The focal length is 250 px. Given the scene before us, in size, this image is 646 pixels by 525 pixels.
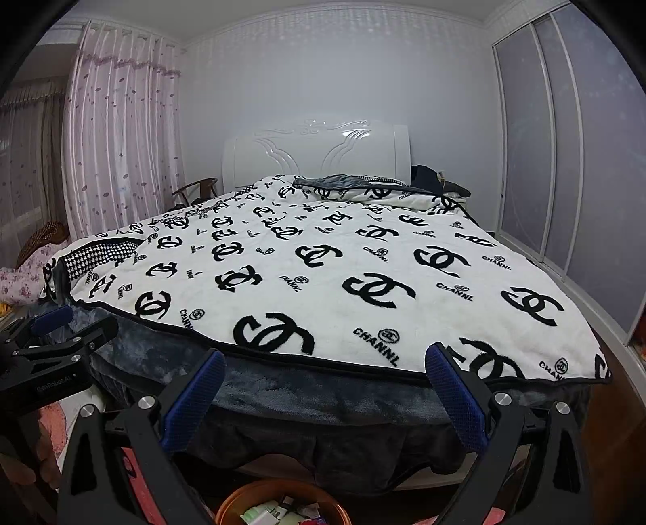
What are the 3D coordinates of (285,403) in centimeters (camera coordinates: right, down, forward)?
(-4.4, 13.5, 24.6)

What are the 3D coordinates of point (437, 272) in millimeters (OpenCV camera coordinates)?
(203, -14, 421)

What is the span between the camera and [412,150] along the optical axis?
1956 millimetres

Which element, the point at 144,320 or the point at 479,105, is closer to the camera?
the point at 144,320

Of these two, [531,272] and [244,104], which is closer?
[531,272]

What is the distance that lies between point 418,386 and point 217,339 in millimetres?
258

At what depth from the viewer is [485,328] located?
0.284 metres

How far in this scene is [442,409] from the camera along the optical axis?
8.62 inches

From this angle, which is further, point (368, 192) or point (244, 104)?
point (244, 104)

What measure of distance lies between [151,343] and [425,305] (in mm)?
414

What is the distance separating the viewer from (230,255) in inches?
23.64

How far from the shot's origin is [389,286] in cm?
38.8

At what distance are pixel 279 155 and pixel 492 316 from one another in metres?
2.224

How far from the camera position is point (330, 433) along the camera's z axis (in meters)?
0.248

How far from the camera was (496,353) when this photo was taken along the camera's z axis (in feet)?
0.829

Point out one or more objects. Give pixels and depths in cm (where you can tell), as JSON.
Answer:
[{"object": "blanket", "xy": [323, 259], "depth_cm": 51.8}, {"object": "bed", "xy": [323, 407], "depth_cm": 23.9}, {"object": "bin", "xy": [242, 501]}, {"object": "headboard", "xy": [315, 154], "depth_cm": 200.7}]

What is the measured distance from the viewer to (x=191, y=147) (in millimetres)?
2117

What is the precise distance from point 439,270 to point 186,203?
2714 millimetres
